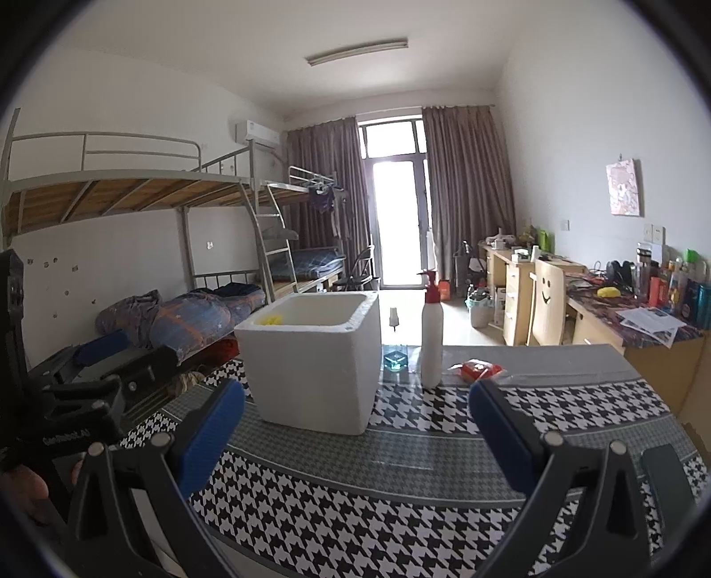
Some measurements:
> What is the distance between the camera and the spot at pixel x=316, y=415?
0.34 meters
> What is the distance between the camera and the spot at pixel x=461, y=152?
3.11 meters
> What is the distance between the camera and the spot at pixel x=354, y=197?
3.69 meters
